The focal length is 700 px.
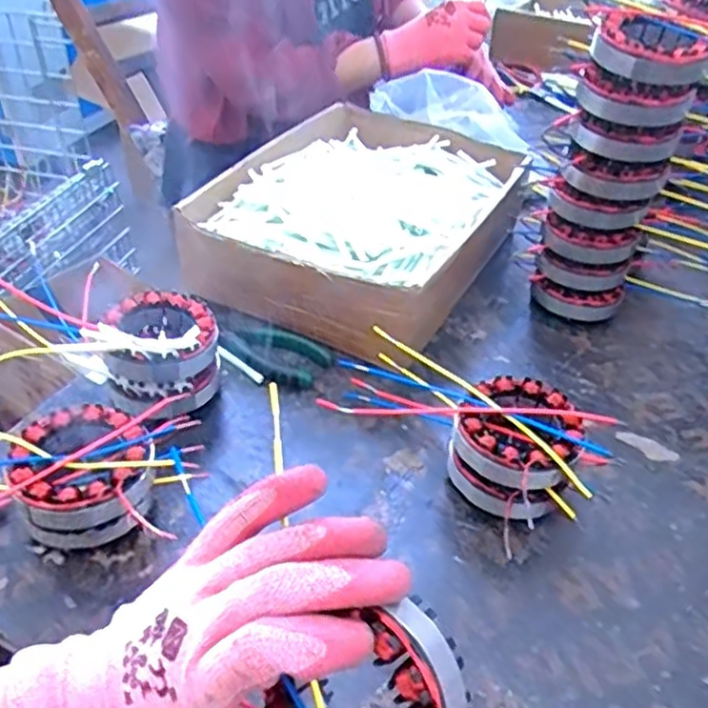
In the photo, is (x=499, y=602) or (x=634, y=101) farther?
(x=634, y=101)

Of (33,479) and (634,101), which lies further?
(634,101)

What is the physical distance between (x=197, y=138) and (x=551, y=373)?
69.6cm

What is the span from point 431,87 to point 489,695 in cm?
63.0

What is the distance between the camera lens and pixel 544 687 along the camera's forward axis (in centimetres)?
39.9

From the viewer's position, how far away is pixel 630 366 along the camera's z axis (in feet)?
2.05

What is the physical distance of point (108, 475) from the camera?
422 millimetres

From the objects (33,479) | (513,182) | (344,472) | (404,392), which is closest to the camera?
(33,479)

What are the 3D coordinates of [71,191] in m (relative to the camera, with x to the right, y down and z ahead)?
(-0.512, -0.296, 1.269)

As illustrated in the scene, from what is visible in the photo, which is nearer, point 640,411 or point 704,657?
point 704,657

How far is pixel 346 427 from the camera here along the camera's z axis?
543mm

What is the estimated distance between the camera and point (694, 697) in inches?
15.66

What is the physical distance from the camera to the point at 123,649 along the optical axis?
0.29 m

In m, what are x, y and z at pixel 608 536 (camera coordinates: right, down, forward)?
(0.174, 0.124, 0.480)

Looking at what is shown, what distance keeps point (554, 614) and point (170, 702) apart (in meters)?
0.26

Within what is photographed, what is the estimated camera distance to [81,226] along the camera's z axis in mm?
1295

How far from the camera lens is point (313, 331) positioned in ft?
1.96

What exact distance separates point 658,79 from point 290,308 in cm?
33.1

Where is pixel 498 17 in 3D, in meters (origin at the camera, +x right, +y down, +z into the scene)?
(0.248, -0.577, 1.210)

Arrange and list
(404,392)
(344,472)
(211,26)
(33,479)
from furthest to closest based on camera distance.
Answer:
(211,26) → (404,392) → (344,472) → (33,479)

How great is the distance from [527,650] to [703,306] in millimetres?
425

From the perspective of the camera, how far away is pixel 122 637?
0.951ft

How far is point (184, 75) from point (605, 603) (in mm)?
916
